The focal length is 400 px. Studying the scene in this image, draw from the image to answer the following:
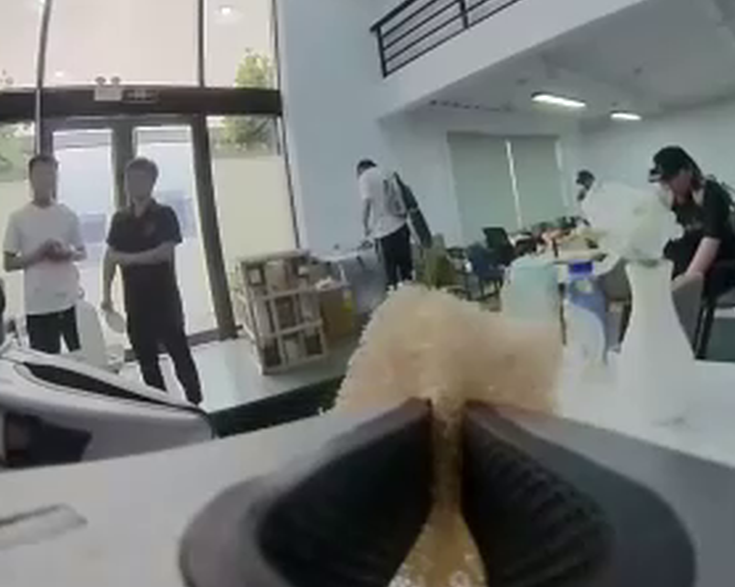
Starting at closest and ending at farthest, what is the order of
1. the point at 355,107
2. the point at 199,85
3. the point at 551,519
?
the point at 551,519
the point at 199,85
the point at 355,107

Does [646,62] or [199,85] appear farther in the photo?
[199,85]

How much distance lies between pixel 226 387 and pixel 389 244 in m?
1.96

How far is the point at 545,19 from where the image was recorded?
8.734 feet

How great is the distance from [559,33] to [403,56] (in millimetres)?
2304

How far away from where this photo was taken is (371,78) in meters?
4.69

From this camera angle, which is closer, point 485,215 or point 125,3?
point 125,3

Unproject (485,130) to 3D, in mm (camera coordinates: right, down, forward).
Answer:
(1746, -2442, 5500)

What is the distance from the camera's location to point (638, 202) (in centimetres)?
37.8

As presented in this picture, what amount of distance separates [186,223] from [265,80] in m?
1.93

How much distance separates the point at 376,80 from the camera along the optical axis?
472.2 cm

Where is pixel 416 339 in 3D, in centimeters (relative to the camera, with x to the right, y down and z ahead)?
(1.5, 1.5, 12.5)

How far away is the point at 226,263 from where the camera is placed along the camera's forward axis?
453.5 centimetres

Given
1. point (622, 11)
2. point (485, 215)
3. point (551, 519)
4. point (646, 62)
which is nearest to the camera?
point (551, 519)

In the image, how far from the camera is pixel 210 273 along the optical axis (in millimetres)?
4440

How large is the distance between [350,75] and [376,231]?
2.23 meters

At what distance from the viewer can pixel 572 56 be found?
326.2 centimetres

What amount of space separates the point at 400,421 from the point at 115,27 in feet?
17.30

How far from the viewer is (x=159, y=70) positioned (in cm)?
385.1

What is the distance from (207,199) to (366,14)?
10.385ft

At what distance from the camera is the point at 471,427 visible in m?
0.11

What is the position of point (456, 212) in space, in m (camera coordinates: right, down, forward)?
(1.234, -1.119, 5.444)

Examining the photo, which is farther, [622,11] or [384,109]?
[384,109]
